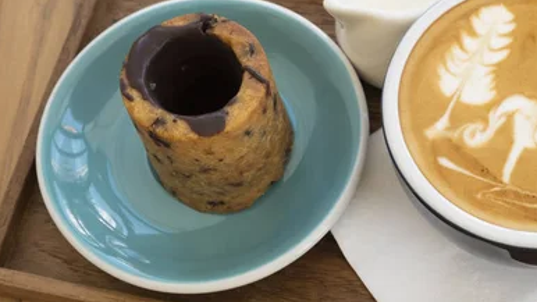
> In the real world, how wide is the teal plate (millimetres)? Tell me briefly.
The teal plate: about 137 millimetres.
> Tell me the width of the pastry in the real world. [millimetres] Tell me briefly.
Just about 55 millimetres.
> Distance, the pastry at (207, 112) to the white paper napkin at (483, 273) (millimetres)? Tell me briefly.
approx 127 millimetres
